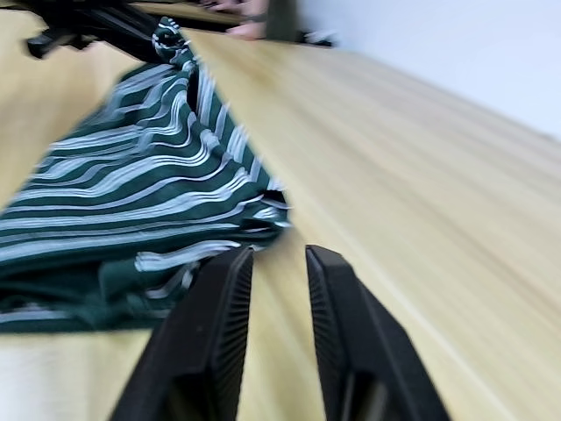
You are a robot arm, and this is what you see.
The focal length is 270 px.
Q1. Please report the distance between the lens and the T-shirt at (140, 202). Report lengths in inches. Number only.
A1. 7.0

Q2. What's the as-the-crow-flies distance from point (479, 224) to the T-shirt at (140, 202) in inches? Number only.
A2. 11.8

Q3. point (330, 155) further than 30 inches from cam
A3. No

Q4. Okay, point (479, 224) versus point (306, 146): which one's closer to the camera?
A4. point (479, 224)

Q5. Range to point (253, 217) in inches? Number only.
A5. 6.8

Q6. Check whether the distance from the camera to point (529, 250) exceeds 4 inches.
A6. Yes

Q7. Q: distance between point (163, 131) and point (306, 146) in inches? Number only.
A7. 6.4

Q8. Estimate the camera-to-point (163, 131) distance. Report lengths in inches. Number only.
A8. 9.2

